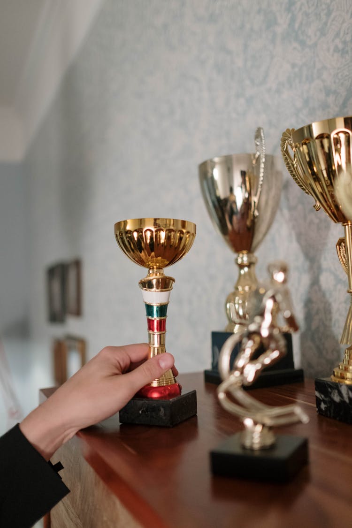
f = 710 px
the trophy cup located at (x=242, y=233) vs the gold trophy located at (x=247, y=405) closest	the gold trophy
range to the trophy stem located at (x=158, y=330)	29.0 inches
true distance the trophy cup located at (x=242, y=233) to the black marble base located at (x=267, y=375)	7.5 inches
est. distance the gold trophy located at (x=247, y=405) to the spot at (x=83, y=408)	7.1 inches
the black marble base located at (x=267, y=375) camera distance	32.5 inches
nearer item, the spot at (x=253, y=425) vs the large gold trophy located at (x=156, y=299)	the spot at (x=253, y=425)
